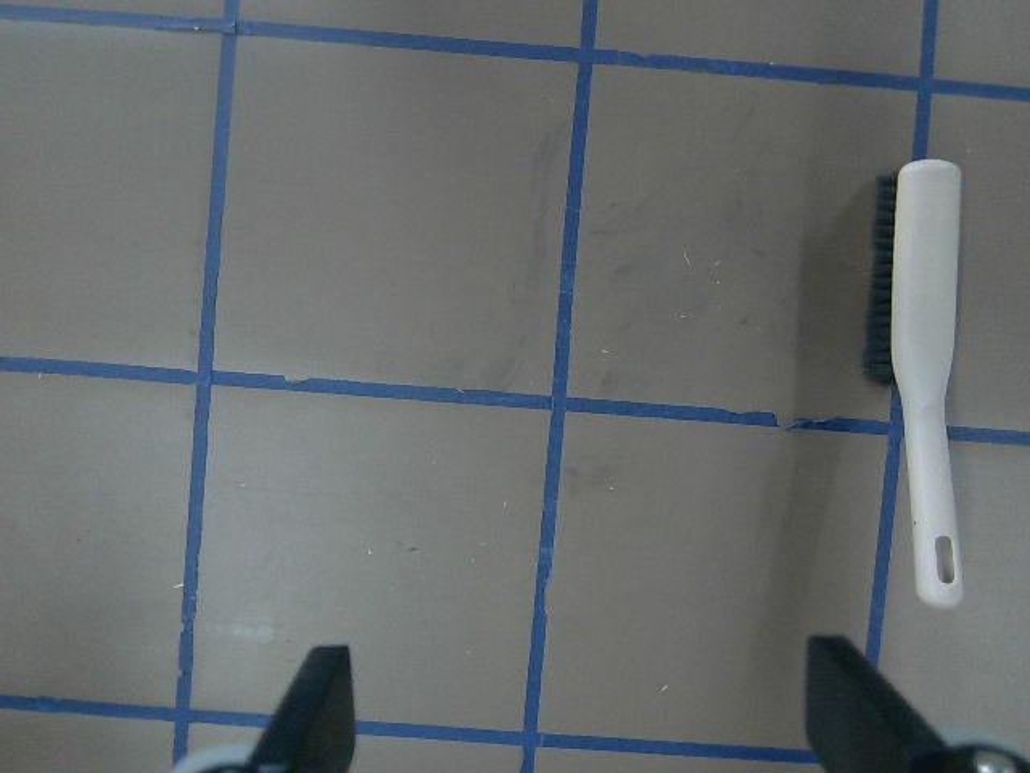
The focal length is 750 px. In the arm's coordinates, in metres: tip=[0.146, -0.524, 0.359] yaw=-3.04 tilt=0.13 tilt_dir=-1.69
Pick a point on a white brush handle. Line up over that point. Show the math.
White brush handle: at (924, 285)
Spot straight below the gripper: (526, 484)
Offset right in the image ~ 0.248 m
Offset up in the image ~ 0.124 m
Image right, in the arm's axes = (cos(yaw), sin(yaw)) = (cos(-3.04), sin(-3.04)) = (-0.995, -0.101)
Image up, in the arm's axes = (-sin(yaw), cos(yaw)) = (0.101, -0.995)
Move = offset right * image right + offset up * image up = 0.248 * (-0.995, -0.101) + 0.124 * (0.101, -0.995) = (-0.234, -0.148) m
Goal = tip + move = (0.146, -0.524) + (-0.234, -0.148) = (-0.088, -0.672) m
Distance to move = sqrt((-0.234)**2 + (-0.148)**2) = 0.277 m
Lined up already (within 0.02 m)? 0.277 >= 0.02, so no
